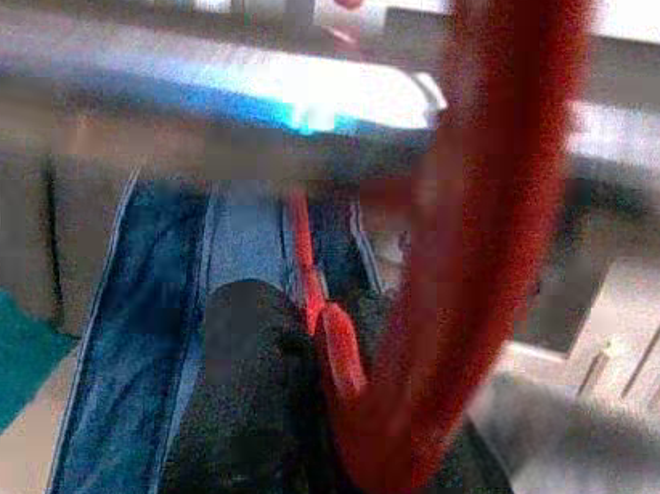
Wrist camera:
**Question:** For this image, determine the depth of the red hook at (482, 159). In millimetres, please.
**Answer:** 65 millimetres.

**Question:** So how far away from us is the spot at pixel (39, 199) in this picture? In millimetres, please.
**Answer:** 971 millimetres.

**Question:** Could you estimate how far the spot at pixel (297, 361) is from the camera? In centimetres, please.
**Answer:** 7.5 centimetres.

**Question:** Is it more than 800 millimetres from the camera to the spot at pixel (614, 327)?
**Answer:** No.

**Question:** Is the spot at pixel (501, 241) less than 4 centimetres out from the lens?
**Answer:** No.

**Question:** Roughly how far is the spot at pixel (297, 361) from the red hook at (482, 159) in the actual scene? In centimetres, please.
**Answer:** 3.0 centimetres.

